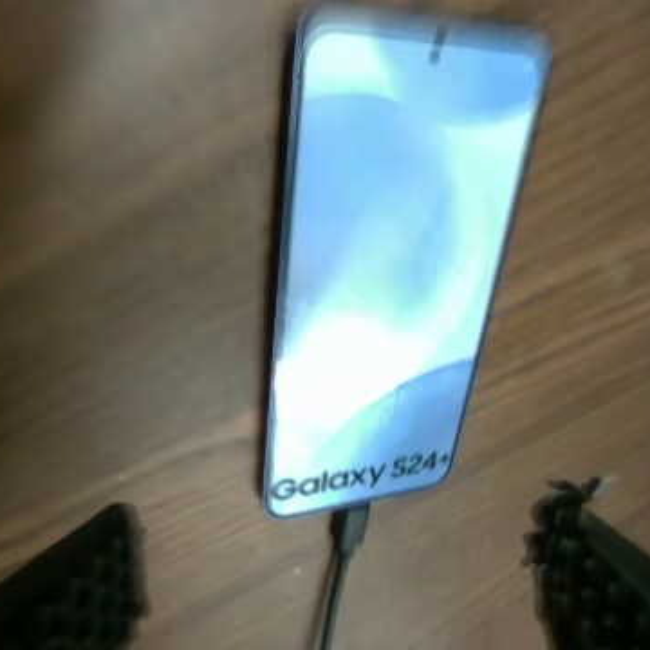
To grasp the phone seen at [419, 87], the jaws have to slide right.
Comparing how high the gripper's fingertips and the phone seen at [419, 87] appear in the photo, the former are lower.
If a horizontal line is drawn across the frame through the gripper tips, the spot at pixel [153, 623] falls below it.
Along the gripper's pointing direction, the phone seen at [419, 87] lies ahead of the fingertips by 10 cm.
